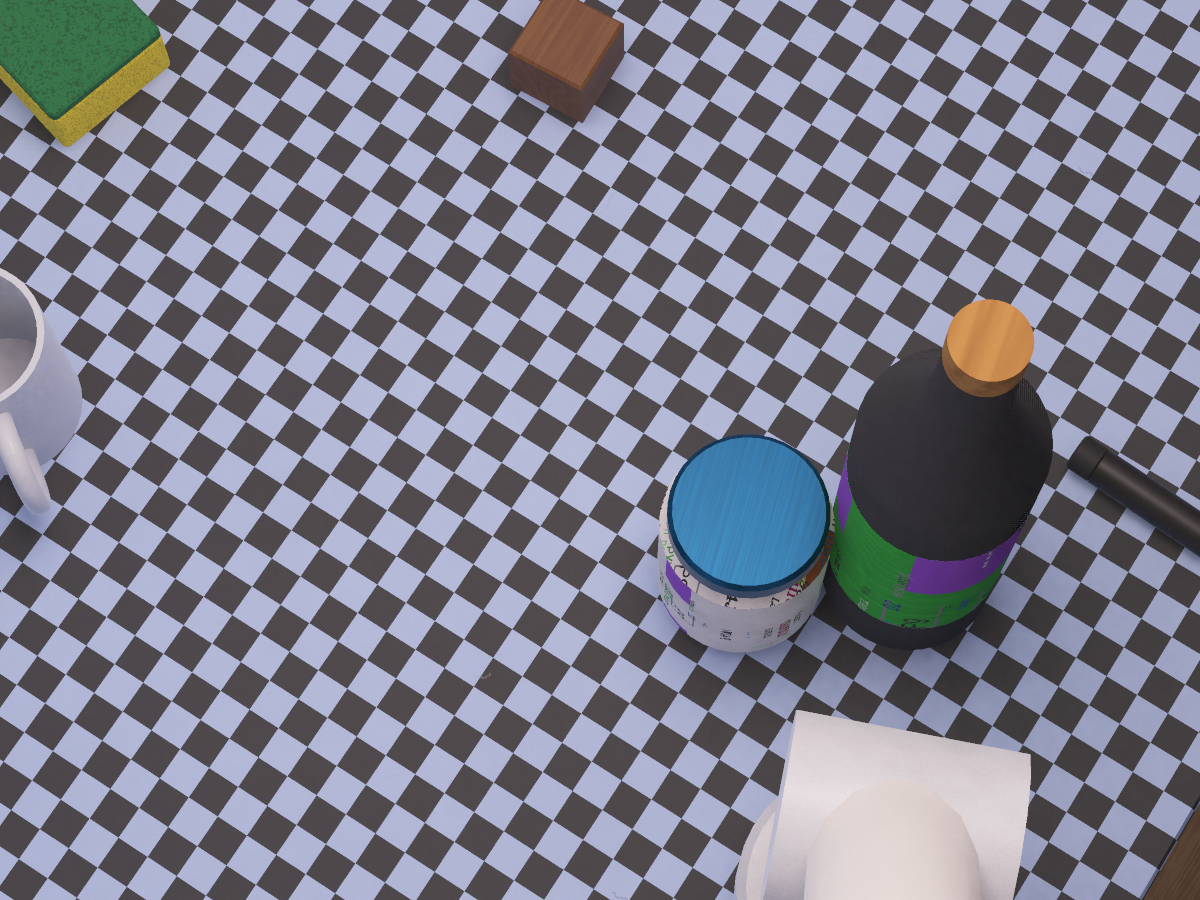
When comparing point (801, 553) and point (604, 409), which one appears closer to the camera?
point (801, 553)

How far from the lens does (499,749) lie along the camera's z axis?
49.68 inches

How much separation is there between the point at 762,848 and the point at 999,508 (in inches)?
8.17

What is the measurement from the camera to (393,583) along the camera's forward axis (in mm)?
1284

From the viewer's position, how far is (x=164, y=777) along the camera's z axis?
1.259 metres

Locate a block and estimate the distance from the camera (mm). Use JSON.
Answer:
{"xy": [566, 55], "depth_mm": 1317}

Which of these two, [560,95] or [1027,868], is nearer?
[1027,868]

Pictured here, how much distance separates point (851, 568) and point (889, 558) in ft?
0.183

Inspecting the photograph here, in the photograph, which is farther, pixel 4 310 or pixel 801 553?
pixel 4 310

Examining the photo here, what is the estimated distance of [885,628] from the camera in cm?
124.6

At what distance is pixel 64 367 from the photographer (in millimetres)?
1268

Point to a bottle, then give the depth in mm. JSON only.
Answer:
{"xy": [939, 482], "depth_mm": 1075}

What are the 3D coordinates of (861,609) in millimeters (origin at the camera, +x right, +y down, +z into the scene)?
(112, 68, 1239)

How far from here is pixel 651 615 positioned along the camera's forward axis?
4.197 ft

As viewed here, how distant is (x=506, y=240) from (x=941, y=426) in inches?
13.27

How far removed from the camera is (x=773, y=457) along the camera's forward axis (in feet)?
3.912

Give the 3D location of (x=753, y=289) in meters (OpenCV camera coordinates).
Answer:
(0.070, -0.073, 1.324)

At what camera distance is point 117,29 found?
1323 mm

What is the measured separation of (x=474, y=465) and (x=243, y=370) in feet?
0.376
